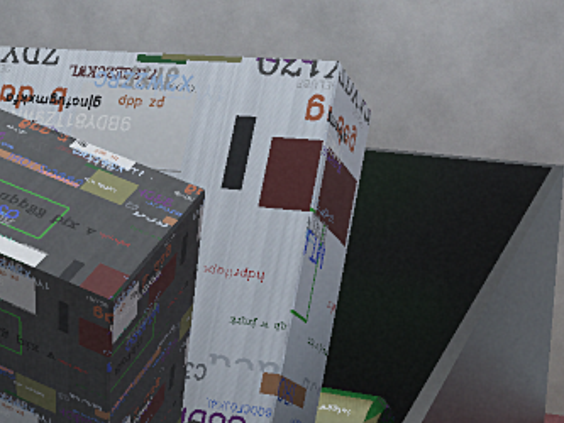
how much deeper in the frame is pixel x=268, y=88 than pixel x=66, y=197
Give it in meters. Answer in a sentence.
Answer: My estimate is 0.168 m.
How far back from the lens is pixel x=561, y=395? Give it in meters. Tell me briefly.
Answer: 1.089 m or so.
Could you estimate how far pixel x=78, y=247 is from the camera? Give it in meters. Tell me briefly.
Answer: Roughly 0.297 m from the viewpoint.
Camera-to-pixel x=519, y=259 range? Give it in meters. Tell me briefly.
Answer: 0.593 m from the camera.
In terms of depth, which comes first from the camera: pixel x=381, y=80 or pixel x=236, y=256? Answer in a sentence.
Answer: The closer one is pixel x=236, y=256.
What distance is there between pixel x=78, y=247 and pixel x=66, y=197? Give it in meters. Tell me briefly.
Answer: Somewhere around 0.021 m.
